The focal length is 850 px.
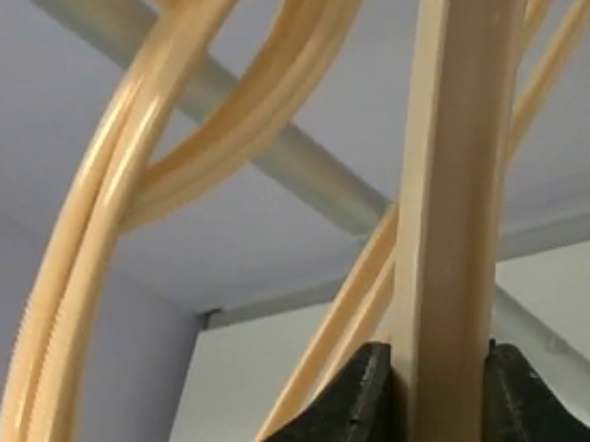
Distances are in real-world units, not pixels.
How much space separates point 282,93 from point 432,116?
122 mm

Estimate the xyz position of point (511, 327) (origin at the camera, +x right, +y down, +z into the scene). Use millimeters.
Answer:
(98, 48, 374)

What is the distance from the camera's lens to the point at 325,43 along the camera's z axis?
9.18 inches

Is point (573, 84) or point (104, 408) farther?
point (104, 408)

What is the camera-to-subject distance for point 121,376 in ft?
2.91

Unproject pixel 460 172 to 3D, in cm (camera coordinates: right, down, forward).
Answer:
(2.2, -0.7, 11.3)

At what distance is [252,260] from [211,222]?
6.8 cm

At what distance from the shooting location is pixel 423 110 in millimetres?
113

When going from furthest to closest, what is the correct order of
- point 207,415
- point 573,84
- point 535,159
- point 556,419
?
point 207,415, point 535,159, point 573,84, point 556,419

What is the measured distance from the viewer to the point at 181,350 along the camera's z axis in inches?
37.11

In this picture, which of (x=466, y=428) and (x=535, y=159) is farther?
(x=535, y=159)

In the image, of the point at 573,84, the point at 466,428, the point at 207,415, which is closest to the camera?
the point at 466,428

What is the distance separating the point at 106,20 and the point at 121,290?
68.5 centimetres

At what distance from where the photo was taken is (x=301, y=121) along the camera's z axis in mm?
601

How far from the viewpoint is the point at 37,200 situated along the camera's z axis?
2.625ft

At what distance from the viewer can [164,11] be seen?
0.23 metres

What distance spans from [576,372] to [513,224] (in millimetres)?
255

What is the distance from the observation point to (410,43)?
0.51 meters

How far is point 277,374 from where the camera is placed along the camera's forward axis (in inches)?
30.90

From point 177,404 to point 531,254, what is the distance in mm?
454

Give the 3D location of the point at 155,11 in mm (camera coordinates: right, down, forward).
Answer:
(-39, -60, 256)

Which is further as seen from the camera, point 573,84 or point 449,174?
point 573,84

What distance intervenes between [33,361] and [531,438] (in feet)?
0.57
